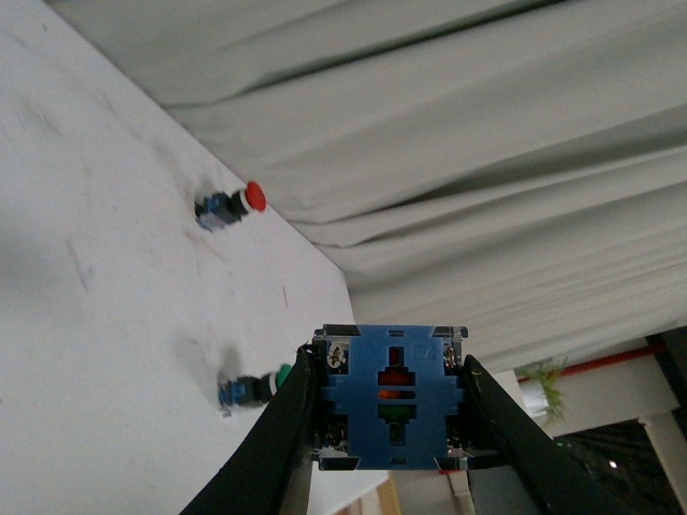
Input: Given pixel [628, 155] and pixel [439, 405], return the one closer to the camera.
Output: pixel [439, 405]
Input: Tell me how far into the scene pixel [386, 249] sits, measured from the camera. Give it in cm. Roughly is fine. Just the number.
Output: 90
Input: From this vantage point, how far off is pixel [551, 124] (cm)? Roughly is fine. Just the number.
Output: 60
Input: If I drew a straight line from pixel [283, 431] to pixel [439, 405], how long would it be (cm)? Roughly is fine. Just the number.
Output: 3
Input: From where the camera stands, is pixel [142, 193] or pixel [283, 277] closer?
Output: pixel [142, 193]
